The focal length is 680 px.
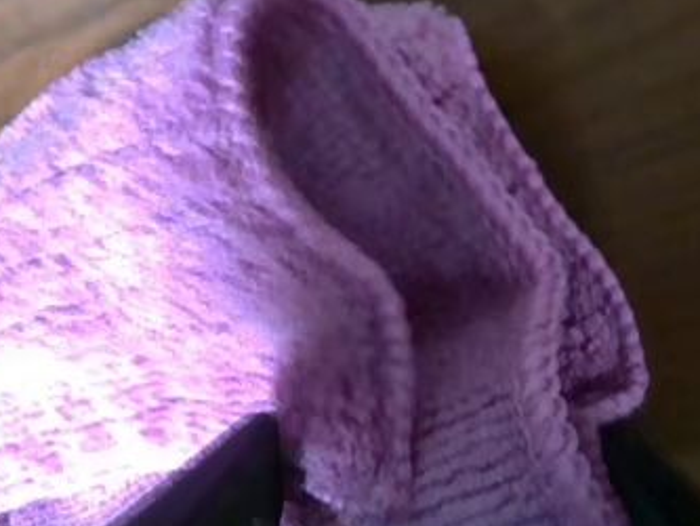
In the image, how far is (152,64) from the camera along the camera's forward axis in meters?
0.081

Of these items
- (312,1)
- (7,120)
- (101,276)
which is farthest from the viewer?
(7,120)

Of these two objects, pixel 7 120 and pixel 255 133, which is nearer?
pixel 255 133

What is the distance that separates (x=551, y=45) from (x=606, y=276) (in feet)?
0.105

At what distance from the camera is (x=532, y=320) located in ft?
0.257

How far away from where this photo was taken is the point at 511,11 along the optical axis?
90mm

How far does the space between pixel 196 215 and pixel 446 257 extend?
0.031m

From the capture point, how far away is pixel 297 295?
8.4 centimetres

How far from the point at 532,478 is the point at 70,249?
6.8 centimetres

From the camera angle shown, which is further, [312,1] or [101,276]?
[101,276]

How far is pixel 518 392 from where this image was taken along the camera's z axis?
0.075m

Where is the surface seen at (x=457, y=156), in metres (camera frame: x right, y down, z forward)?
(0.013, -0.013, 0.080)

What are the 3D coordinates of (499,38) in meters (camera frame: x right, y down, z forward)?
(0.021, -0.031, 0.092)

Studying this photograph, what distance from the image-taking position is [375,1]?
102 mm

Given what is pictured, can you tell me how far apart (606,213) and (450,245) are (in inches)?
0.90

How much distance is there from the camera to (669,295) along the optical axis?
8.6 centimetres

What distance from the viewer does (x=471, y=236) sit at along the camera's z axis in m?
0.082

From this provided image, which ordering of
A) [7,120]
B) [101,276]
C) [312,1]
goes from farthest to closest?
1. [7,120]
2. [101,276]
3. [312,1]

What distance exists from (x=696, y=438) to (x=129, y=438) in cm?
9.0

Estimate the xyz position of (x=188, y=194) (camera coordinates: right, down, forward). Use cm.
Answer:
(-1.9, -0.8, 8.3)

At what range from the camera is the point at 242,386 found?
0.100 m

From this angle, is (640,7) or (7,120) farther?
(7,120)

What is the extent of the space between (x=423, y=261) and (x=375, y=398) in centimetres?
1.8
